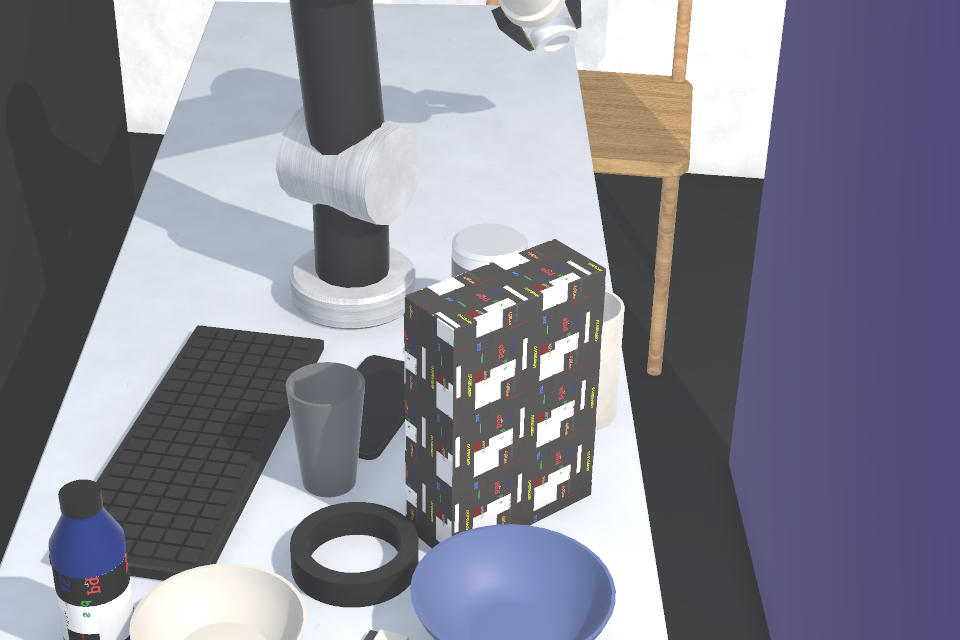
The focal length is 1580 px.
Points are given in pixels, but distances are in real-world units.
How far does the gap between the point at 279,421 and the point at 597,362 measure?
1.030ft

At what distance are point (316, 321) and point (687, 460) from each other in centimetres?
140.2

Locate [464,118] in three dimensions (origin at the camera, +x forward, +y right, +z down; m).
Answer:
(2.032, -0.020, -0.259)

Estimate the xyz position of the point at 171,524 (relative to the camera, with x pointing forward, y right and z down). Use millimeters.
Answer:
(1300, -254, 168)

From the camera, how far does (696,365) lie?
312.9cm

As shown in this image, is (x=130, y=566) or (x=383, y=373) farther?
(x=383, y=373)

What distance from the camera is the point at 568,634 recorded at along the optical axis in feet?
3.96

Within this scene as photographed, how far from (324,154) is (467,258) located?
17.1cm

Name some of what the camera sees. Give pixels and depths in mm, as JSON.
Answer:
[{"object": "box", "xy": [502, 391], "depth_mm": 1231}, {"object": "bottle", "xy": [90, 567], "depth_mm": 1131}]

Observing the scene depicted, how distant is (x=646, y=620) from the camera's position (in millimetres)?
1232

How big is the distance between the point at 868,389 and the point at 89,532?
107.8cm

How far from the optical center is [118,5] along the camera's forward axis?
3.83 meters

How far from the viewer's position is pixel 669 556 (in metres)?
2.63

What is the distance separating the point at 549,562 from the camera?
1250 mm

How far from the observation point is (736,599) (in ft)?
8.34

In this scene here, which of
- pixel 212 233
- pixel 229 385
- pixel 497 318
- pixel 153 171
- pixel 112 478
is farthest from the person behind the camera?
pixel 153 171

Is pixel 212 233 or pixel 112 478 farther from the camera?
pixel 212 233

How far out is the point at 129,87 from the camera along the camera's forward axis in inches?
155.31
